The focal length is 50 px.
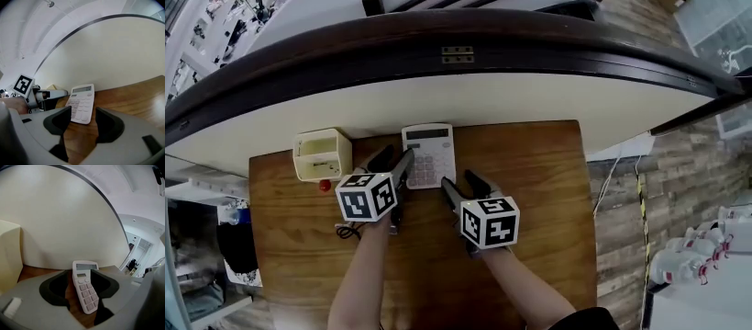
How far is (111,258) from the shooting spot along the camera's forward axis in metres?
0.31

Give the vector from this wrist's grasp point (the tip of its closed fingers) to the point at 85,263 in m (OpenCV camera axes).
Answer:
(0.005, 0.004, 0.052)

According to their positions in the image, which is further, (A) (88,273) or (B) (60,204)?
(A) (88,273)

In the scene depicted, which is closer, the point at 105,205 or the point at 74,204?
the point at 74,204

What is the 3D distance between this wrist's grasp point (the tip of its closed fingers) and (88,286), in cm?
6.3

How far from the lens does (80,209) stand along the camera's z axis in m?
0.09

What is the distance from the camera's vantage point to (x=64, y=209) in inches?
2.97

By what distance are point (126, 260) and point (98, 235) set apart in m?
3.67

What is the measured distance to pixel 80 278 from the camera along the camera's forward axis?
0.13 m

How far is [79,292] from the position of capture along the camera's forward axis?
4.17 inches

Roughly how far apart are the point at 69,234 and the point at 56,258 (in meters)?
0.07

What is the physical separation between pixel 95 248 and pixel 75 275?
110mm

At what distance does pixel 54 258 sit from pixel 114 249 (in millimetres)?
299

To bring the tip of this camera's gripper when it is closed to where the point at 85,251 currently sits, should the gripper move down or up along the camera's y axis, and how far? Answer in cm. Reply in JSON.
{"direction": "up", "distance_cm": 4.0}

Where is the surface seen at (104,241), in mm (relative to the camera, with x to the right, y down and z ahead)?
(86, -22, 177)

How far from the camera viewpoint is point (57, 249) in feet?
0.36

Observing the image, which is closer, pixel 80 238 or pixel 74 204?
pixel 74 204

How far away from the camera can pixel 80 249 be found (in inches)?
5.54

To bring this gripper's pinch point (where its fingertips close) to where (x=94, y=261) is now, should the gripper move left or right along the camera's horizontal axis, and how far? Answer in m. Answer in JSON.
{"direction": "right", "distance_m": 0.046}

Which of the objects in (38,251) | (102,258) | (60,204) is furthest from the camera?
(102,258)

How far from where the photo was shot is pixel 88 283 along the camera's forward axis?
127mm

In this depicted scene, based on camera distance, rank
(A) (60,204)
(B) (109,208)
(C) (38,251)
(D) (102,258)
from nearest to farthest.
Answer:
(A) (60,204) < (C) (38,251) < (B) (109,208) < (D) (102,258)

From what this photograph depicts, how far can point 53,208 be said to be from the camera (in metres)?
0.07

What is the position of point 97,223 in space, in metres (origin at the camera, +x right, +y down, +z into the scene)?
(0.040, -0.067, 0.122)

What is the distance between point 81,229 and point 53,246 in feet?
0.25

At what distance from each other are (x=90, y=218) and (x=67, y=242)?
0.08m

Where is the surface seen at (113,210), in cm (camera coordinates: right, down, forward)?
(10.7, -12.6, 12.4)
